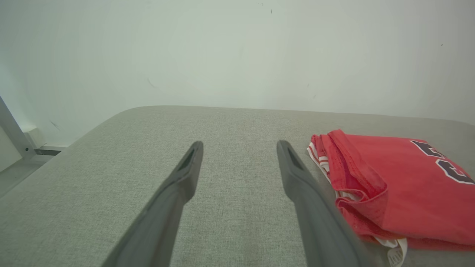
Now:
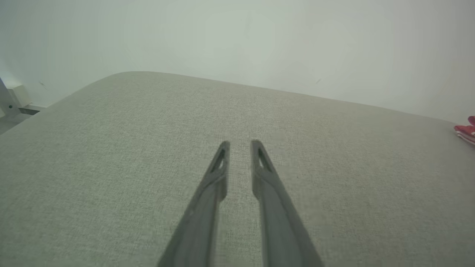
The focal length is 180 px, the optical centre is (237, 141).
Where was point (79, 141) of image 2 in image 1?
[94, 182]
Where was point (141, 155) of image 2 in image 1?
[151, 190]
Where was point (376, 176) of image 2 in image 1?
hidden
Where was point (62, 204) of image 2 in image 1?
[83, 245]
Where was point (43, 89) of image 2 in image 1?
[56, 130]
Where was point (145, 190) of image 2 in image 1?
hidden
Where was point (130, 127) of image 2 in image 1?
[140, 163]
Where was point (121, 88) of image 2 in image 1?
[129, 126]
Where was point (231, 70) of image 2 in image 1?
[229, 95]
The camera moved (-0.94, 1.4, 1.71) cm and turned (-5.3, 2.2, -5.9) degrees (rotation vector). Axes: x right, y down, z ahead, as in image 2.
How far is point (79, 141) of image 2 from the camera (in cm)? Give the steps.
In image 1: (94, 182)
Lens distortion: too large to triangulate
Estimated depth ≈ 22.8 cm
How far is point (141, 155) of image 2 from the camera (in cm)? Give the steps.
In image 1: (151, 190)
Lens distortion: small
With the camera's turn undone = (151, 190) rotated by (5.3, -2.2, 5.9) degrees = (140, 164)
Disparity in y = 164 − 155 = 9 px, too small to triangulate
Estimated depth ≈ 21.9 cm
